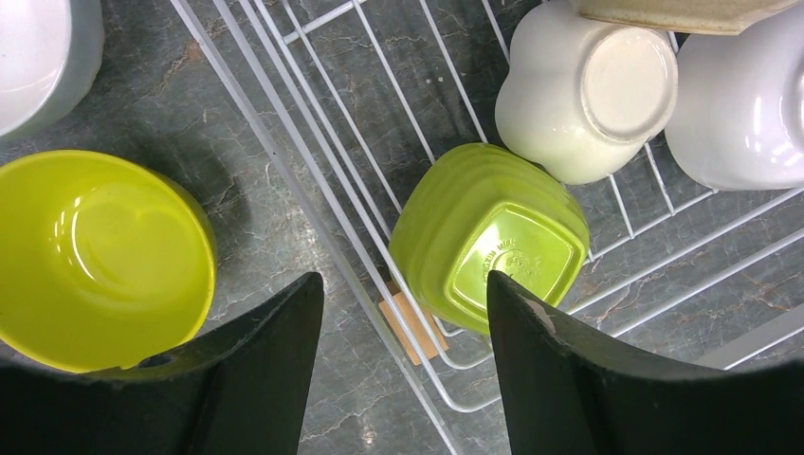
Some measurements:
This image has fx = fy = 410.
Q1. Which way should the gripper drift, right or left, to steer clear of the white bowl at (65, 63)?
A1. right

Q2. For someone facing the lens head-on, which arm, right or left, could reach the dish rack at (266, 42) without crossing their body?
A2. right

Q3. To back away from the dish rack at (266, 42), should the gripper move toward the right or left side of the image?
A3. right

